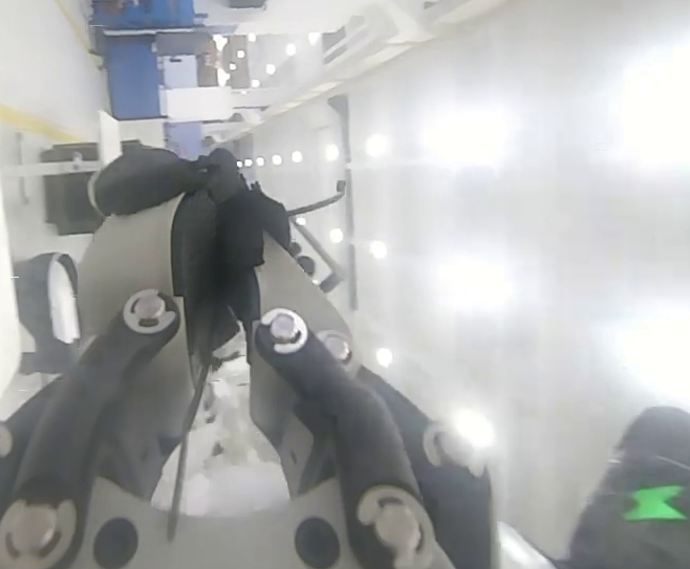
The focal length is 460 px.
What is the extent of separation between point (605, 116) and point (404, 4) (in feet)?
8.433

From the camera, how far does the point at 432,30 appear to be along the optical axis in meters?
5.489

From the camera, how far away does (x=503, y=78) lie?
512.6 cm

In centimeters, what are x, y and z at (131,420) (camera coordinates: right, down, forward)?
(-3.8, 2.4, 8.2)

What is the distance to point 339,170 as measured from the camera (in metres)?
7.269

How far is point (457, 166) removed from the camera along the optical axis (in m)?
5.654

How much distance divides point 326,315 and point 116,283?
0.156 feet

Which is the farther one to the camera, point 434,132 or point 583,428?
point 434,132

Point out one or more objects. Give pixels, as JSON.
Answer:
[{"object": "black zip tie", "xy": [189, 425]}]

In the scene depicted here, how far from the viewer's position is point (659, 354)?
4.563 meters

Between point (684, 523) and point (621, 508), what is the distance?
0.049 m

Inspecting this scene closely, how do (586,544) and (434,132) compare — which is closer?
(586,544)

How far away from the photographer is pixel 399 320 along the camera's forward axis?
665.0 centimetres

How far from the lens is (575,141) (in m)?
4.730

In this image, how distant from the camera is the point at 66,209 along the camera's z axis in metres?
2.501

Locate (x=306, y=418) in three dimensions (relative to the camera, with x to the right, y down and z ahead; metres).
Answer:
(-0.008, 0.022, 0.087)

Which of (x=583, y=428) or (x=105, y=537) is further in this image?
(x=583, y=428)

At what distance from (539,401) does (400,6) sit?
4.519 metres
